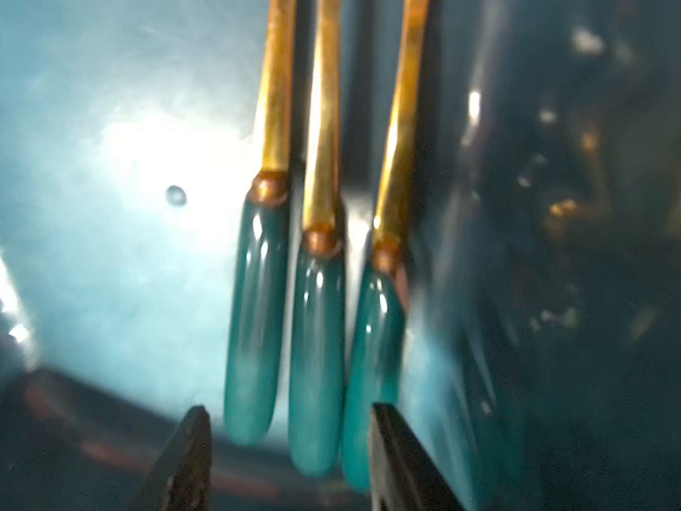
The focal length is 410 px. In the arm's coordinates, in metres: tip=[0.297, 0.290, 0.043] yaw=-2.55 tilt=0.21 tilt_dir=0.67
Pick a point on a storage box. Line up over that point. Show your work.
Storage box: at (90, 93)
Spot straight below the gripper: (301, 381)
Offset right in the picture ≈ -0.053 m
Offset up in the picture ≈ 0.065 m
Picture right, in the arm's axes = (cos(yaw), sin(yaw)) = (cos(-2.55), sin(-2.55)) = (-0.830, -0.558)
Picture up, in the arm's axes = (-sin(yaw), cos(yaw)) = (0.558, -0.830)
Move = offset right · picture right + offset up · picture up = -0.053 · (-0.830, -0.558) + 0.065 · (0.558, -0.830) = (0.080, -0.024) m
Target = tip + move = (0.297, 0.290) + (0.080, -0.024) = (0.377, 0.266) m
Distance to move = √(0.080² + (-0.024)²) = 0.084 m
Lined up before moving (within 0.02 m)? 0.084 ≥ 0.02, so no
